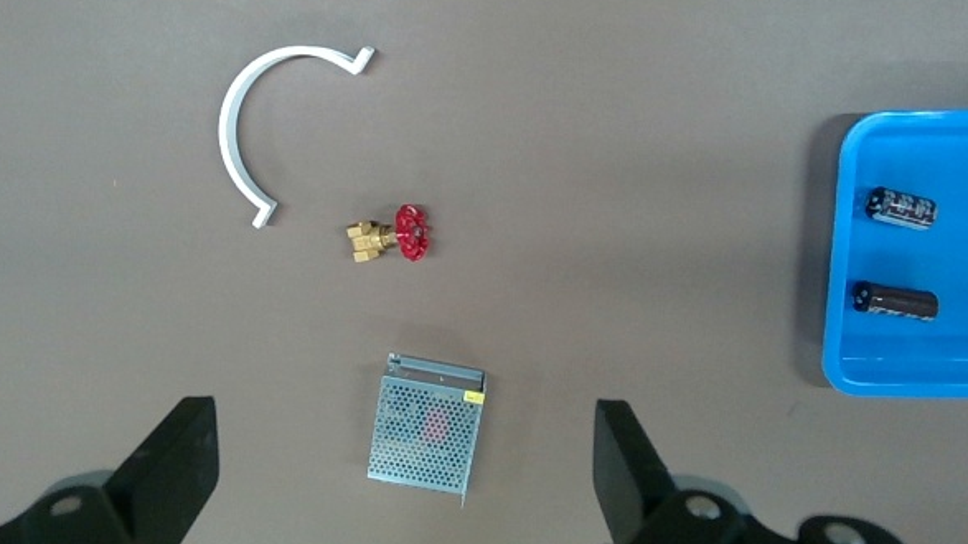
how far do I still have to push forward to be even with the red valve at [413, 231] 420 millimeters
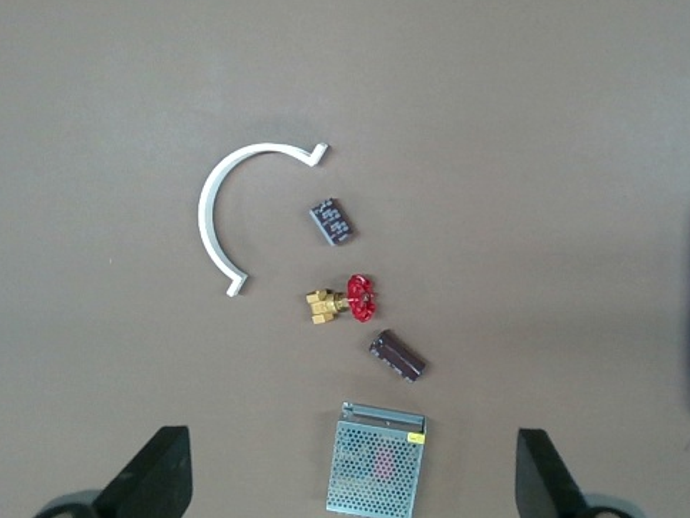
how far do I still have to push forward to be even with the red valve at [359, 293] 433 millimeters
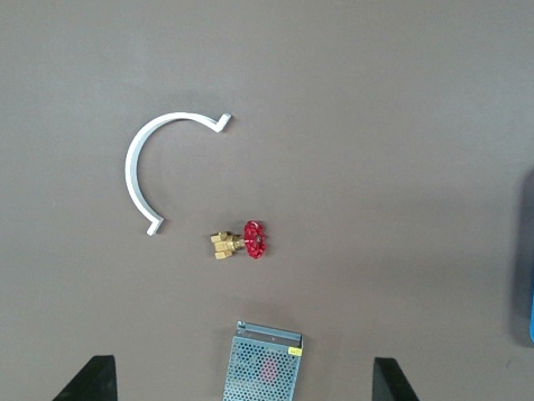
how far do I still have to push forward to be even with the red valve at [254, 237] 422 millimeters
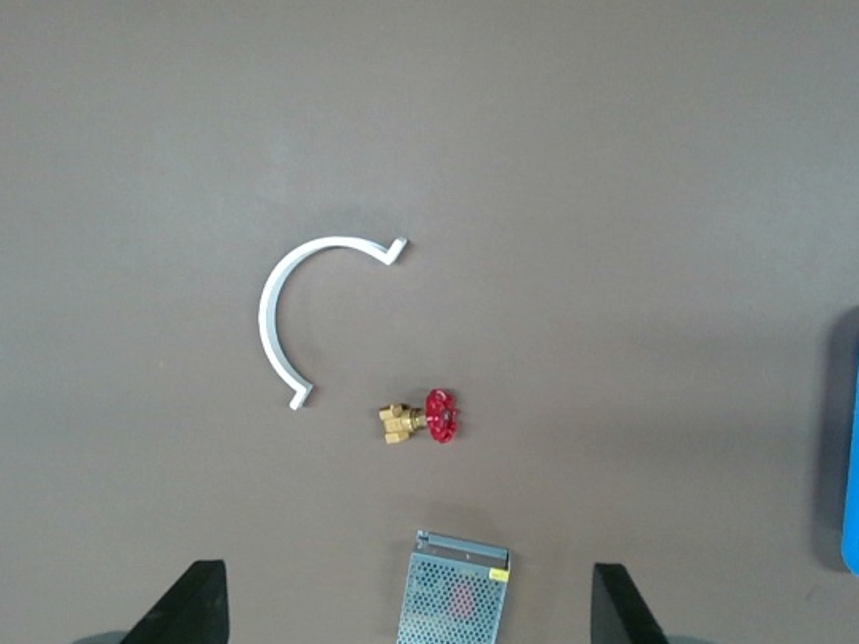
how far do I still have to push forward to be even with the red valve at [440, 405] 423 millimeters
